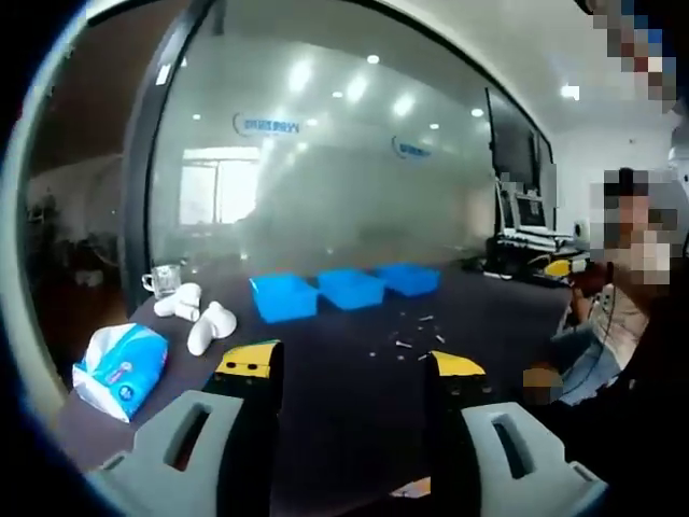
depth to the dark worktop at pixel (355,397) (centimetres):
22
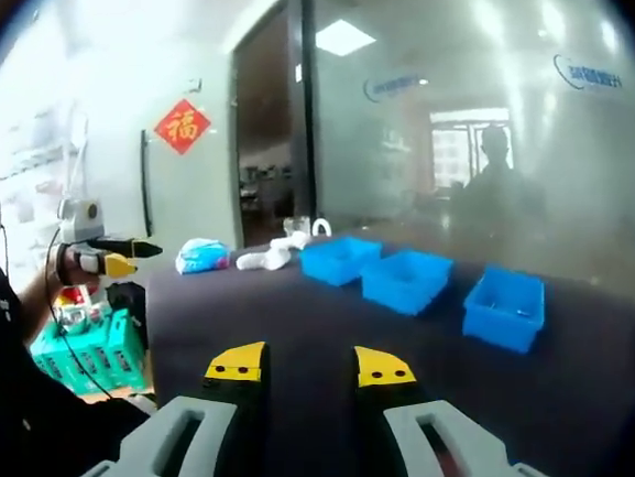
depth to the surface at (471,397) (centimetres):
15
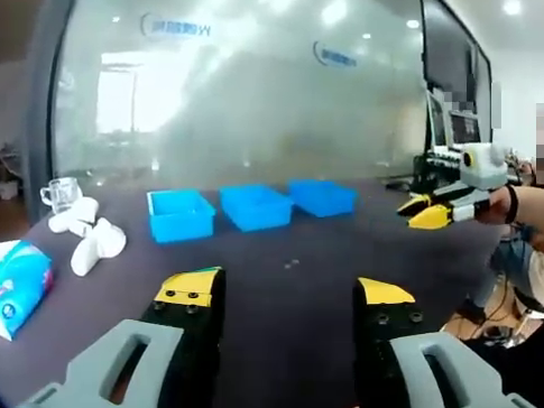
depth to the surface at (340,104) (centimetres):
91
